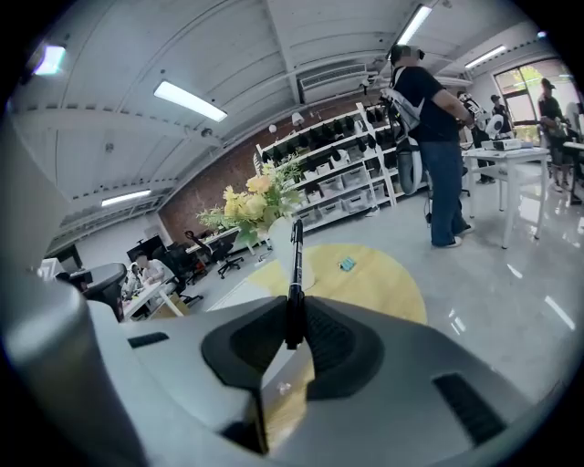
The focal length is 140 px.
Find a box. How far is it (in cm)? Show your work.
Pixel: (331, 185)
Edge pixels: (321, 190), (342, 182)
Apparent span = √((342 − 321)² + (190 − 182)²) = 22 px
True span ≈ 38.5 cm
Depth = focal length × true span / apparent span = 140 × 38.5 / 22 = 245.0 cm
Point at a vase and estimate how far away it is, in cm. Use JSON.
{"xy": [280, 231], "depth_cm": 30.3}
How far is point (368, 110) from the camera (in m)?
1.773
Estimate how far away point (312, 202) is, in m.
2.479
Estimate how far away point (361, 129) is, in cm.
198.5
